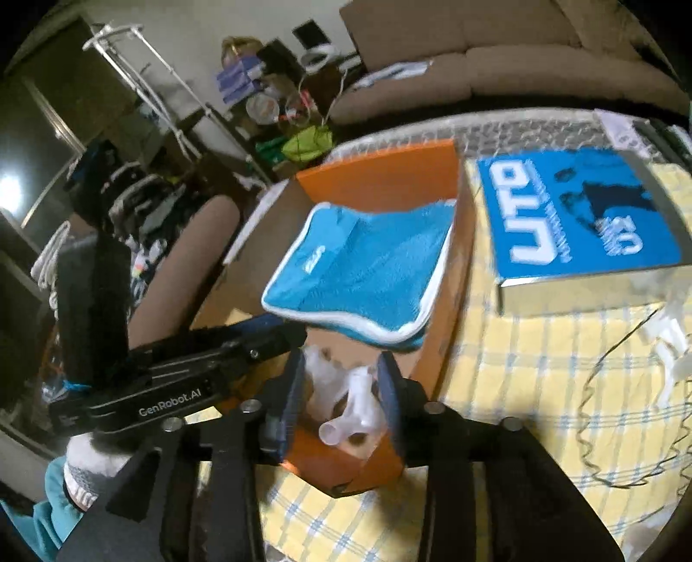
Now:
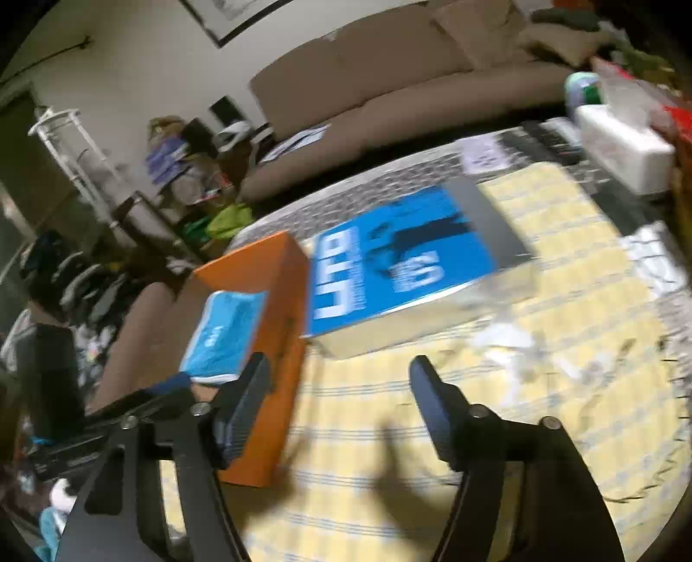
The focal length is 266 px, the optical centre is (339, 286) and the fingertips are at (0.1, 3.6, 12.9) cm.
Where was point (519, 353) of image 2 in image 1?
[675, 353]
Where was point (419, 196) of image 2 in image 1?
[597, 153]
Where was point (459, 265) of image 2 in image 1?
[653, 243]
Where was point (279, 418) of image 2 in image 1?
[428, 385]
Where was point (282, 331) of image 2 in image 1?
[463, 267]
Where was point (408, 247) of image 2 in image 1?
[605, 205]
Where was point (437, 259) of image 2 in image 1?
[635, 228]
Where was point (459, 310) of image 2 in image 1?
[634, 292]
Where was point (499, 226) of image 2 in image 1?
[675, 216]
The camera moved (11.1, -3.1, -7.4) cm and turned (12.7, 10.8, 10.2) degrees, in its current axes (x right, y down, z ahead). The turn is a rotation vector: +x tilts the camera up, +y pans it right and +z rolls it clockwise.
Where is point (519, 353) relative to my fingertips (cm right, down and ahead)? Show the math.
Same point in image 1: (675, 353)
Lens distortion: too large to triangulate
Estimated depth ≈ 18.7 cm
Right of the camera ≈ 15.6 cm
Down from the camera ≈ 5.8 cm
Offset = (right, down, depth) - fingertips = (15.6, 5.8, 18.7) - (0.1, 3.6, 12.9) = (15.5, 2.2, 5.8) cm
Is that point where the fingertips would close? no
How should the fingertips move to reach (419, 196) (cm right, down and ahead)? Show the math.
Same point in image 1: (597, 153)
Lens distortion: too large to triangulate
Estimated depth ≈ 29.8 cm
Right of the camera ≈ 9.7 cm
Down from the camera ≈ -10.8 cm
Offset = (right, down, depth) - fingertips = (9.7, -10.8, 29.8) - (0.1, 3.6, 12.9) = (9.6, -14.4, 16.9) cm
Is that point where the fingertips would close? no
